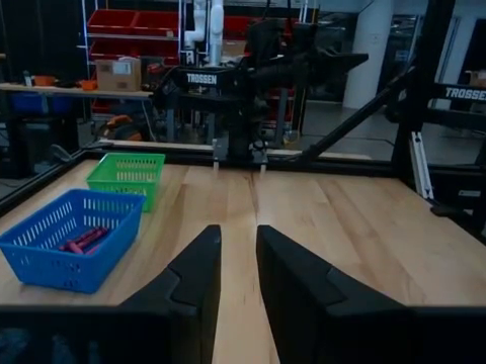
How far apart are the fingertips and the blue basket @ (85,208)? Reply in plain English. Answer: The separation between the fingertips and the blue basket @ (85,208) measures 40.2 cm.
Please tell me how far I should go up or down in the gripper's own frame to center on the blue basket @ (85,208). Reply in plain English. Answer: The up/down offset of the blue basket @ (85,208) from the tool axis, in the end effector's frame, is 13.4 cm down.
